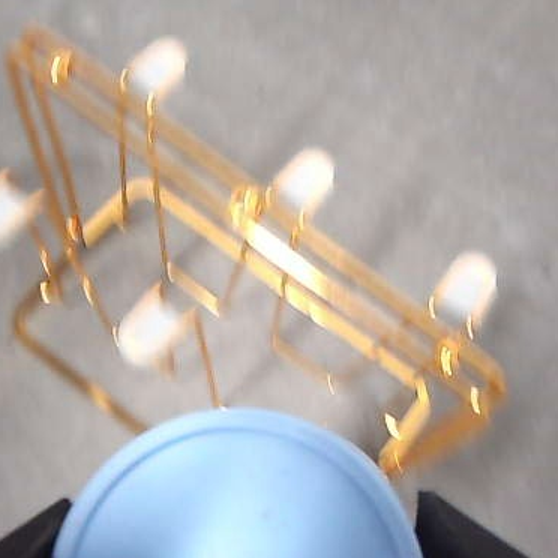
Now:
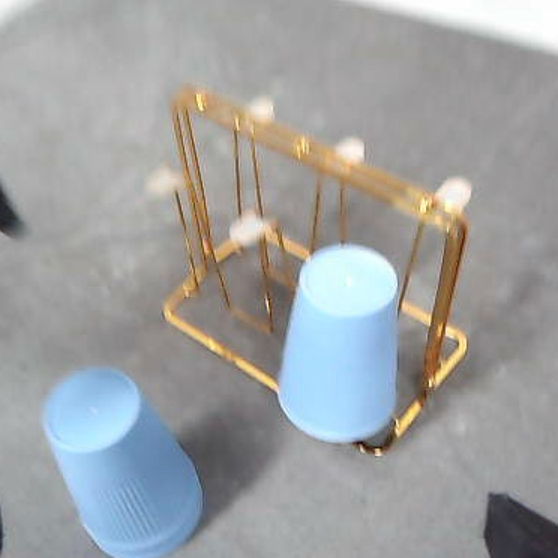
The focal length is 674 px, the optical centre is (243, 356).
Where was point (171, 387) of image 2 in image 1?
[30, 460]
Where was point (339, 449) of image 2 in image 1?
out of view
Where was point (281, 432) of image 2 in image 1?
hidden
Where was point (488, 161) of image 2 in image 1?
[464, 92]
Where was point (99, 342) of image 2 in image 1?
out of view
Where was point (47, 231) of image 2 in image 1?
out of view
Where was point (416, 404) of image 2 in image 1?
hidden
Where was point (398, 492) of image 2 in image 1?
out of view
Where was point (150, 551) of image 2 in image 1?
out of view
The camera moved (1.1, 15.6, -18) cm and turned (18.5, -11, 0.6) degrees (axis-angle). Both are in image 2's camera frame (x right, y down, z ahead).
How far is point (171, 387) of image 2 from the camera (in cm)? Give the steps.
In image 1: (30, 460)
Lens distortion: small
With the camera's turn undone = (30, 460) rotated by (-18.5, 11, -0.6) degrees = (154, 696)
Disparity in y = 696 - 387 = 309 px
Pixels from centre = 696 - 356 = 340 px
Depth = (focal length * move down - pixels from centre * move ahead) / disparity = (674 * 15.6 - 340 * (-18)) / 309 = (10514.4 - (-6120)) / 309 = 16634.4 / 309 = 53.8 cm
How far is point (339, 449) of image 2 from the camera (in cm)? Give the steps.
In image 1: out of view, so can't triangulate
Estimated depth ≈ 48.9 cm
